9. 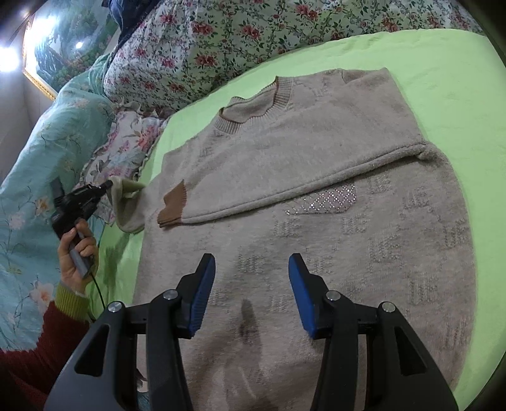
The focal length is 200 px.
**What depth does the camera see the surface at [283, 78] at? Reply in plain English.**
The z-distance from the camera to the surface at [283, 78] is 27.7cm.

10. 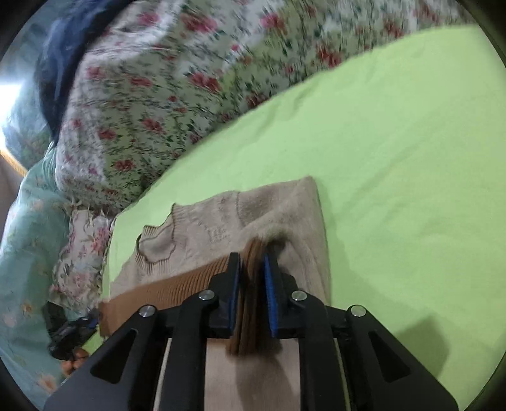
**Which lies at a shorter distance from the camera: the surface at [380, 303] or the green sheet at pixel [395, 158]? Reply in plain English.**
In the comparison between the surface at [380, 303] and the green sheet at pixel [395, 158], the closer to the camera is the surface at [380, 303].

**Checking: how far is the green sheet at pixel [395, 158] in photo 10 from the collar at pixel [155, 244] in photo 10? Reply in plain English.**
Taking depth into account, the green sheet at pixel [395, 158] in photo 10 and the collar at pixel [155, 244] in photo 10 are 32.5cm apart.

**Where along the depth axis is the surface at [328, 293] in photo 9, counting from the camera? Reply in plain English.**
The camera is separated from the surface at [328, 293] in photo 9 by 7.8cm.

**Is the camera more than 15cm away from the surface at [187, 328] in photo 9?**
No.

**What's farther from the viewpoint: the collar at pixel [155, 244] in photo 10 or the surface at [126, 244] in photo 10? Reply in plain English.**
When the collar at pixel [155, 244] in photo 10 and the surface at [126, 244] in photo 10 are compared by camera distance, the farther is the surface at [126, 244] in photo 10.

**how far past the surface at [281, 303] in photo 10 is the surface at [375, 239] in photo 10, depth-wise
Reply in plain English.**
The surface at [375, 239] in photo 10 is more remote from the camera than the surface at [281, 303] in photo 10 by 3.8cm.

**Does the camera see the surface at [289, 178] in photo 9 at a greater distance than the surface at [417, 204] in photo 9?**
Yes.

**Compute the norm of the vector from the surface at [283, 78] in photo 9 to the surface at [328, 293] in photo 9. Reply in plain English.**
Measured in 3D, the distance from the surface at [283, 78] in photo 9 to the surface at [328, 293] in photo 9 is 33.1cm.

